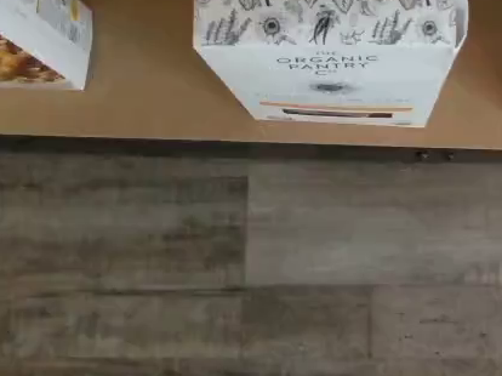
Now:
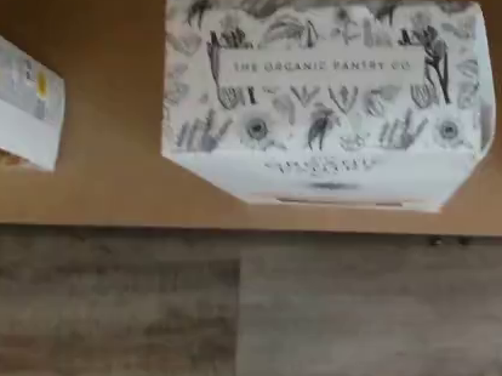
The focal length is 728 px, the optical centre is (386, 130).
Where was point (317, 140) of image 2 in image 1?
[321, 35]
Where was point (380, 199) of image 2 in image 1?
[372, 108]
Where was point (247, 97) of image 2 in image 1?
[263, 0]
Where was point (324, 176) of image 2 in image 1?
[326, 75]
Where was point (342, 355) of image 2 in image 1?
[339, 259]
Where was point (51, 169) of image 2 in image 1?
[82, 89]
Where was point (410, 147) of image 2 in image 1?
[397, 42]
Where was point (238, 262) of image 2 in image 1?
[246, 178]
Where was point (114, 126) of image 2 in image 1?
[137, 51]
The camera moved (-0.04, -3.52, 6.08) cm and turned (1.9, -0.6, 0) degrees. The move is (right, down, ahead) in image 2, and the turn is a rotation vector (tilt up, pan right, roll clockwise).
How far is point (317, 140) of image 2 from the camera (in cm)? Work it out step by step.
Match in image 1: (321, 35)
Lens distortion: small
With the camera's turn undone = (321, 35) rotated by (-1.9, 0.6, 0) degrees = (329, 60)
Shift in y = 60 − 140 = -80 px
Pixels from centre = 60 − 130 = -70 px
Depth = (focal length × move down − pixels from centre × move ahead) / shift = (728 × (-3.52) − (-70) × 6.08) / (-80) = (-2562.56 − (-425.6)) / (-80) = -2136.96 / (-80) = 26.7 cm
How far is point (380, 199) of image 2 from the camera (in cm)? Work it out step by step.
Match in image 1: (372, 108)
Lens distortion: small
With the camera's turn undone = (372, 108) rotated by (-1.9, 0.6, 0) degrees = (380, 132)
Shift in y = 132 − 199 = -67 px
Pixels from centre = 132 − 130 = 2 px
Depth = (focal length × move down − pixels from centre × move ahead) / shift = (728 × (-3.52) − 2 × 6.08) / (-67) = (-2562.56 − 12.16) / (-67) = -2574.72 / (-67) = 38.4 cm
